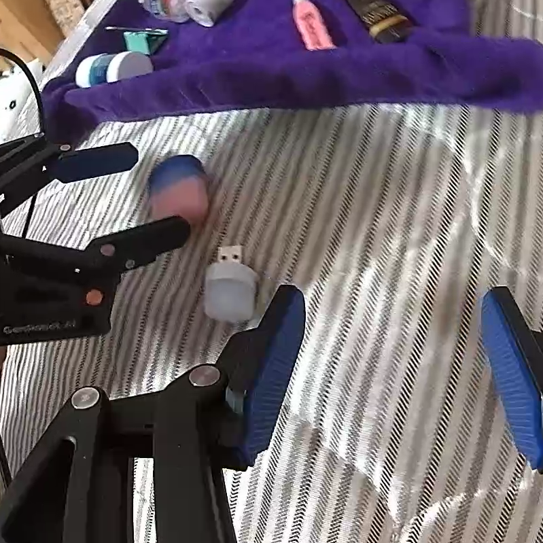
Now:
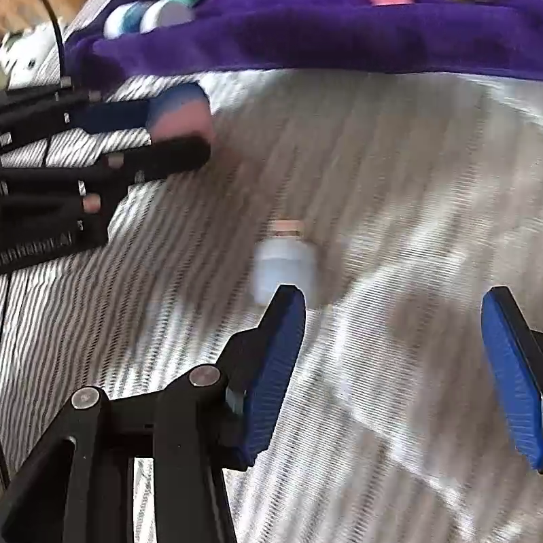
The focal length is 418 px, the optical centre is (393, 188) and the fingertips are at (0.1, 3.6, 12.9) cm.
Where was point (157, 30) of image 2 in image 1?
[120, 81]
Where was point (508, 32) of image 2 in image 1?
[412, 67]
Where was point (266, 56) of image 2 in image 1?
[215, 100]
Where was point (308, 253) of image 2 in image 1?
[248, 275]
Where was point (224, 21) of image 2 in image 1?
[179, 71]
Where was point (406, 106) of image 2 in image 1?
[331, 137]
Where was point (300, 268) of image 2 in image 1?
[243, 288]
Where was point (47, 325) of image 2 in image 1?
[46, 356]
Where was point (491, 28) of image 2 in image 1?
[399, 64]
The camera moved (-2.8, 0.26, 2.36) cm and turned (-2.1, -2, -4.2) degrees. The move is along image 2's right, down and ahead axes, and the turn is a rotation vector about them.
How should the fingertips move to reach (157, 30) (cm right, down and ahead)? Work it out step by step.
Match in image 1: (120, 81)
Lens distortion: too large to triangulate
Estimated depth ~ 21.5 cm
Right of the camera ~ -14.6 cm
Down from the camera ~ -9.8 cm
From the fingertips = (right, down, depth) - fingertips = (-14.6, -9.8, 21.5) - (0.1, 3.6, 12.9) = (-14.7, -13.4, 8.6) cm
Between the fingers? no
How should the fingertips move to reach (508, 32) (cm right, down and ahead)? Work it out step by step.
Match in image 1: (412, 67)
Lens distortion: too large to triangulate
Estimated depth ~ 15.5 cm
Right of the camera ~ 4.6 cm
Down from the camera ~ -6.3 cm
From the fingertips = (right, down, depth) - fingertips = (4.6, -6.3, 15.5) - (0.1, 3.6, 12.9) = (4.5, -9.9, 2.6) cm
Between the fingers? no
